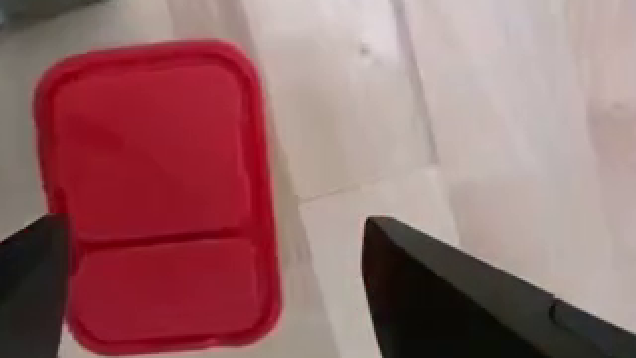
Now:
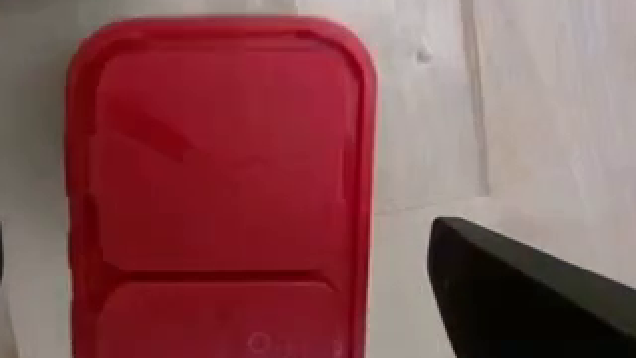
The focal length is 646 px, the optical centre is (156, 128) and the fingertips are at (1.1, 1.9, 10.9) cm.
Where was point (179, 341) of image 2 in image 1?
[137, 291]
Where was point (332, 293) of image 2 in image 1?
[248, 245]
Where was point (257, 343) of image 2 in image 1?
[194, 288]
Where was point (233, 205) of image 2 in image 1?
[163, 185]
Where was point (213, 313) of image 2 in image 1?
[159, 268]
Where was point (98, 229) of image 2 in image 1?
[67, 213]
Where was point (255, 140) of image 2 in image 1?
[172, 136]
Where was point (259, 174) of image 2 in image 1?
[179, 160]
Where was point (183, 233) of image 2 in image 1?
[130, 210]
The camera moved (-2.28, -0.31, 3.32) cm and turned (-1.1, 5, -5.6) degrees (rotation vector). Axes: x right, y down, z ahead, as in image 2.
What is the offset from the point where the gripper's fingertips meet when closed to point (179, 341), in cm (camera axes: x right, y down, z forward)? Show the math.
Same point in image 1: (137, 291)
Lens distortion: small
With the camera's turn undone = (137, 291) rotated by (1.1, -5, 5.6) degrees = (65, 274)
Disparity in x = 65 - 179 = -114 px
Pixels from centre = 65 - 156 = -91 px
Depth = (focal length * move right - pixels from centre * move ahead) / disparity = (646 * (-2.28) - (-91) * 3.32) / (-114) = (-1472.88 - (-302.12)) / (-114) = -1170.76 / (-114) = 10.3 cm
Right of the camera = (x - centre x) * depth / focal length = (179 - 156) * 10.3 / 646 = 0.4 cm
Down from the camera = (y - centre y) * depth / focal length = (341 - 128) * 10.3 / 646 = 3.4 cm
Offset = (right, down, depth) - fingertips = (0.4, 3.4, 10.3) - (1.1, 1.9, 10.9) = (-0.7, 1.5, -0.6) cm
Between the fingers? maybe
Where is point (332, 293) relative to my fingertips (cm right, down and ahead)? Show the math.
Same point in image 1: (248, 245)
Lens distortion: small
With the camera's turn undone = (248, 245) rotated by (1.1, -5, 5.6) degrees = (180, 237)
Disparity in x = 180 - 332 = -152 px
Pixels from centre = 180 - 156 = 24 px
Depth = (focal length * move right - pixels from centre * move ahead) / disparity = (646 * (-2.28) - 24 * 3.32) / (-152) = (-1472.88 - 79.68) / (-152) = -1552.56 / (-152) = 10.2 cm
Right of the camera = (x - centre x) * depth / focal length = (332 - 156) * 10.2 / 646 = 2.8 cm
Down from the camera = (y - centre y) * depth / focal length = (293 - 128) * 10.2 / 646 = 2.6 cm
Offset = (right, down, depth) - fingertips = (2.8, 2.6, 10.2) - (1.1, 1.9, 10.9) = (1.7, 0.7, -0.7) cm
Between the fingers? yes
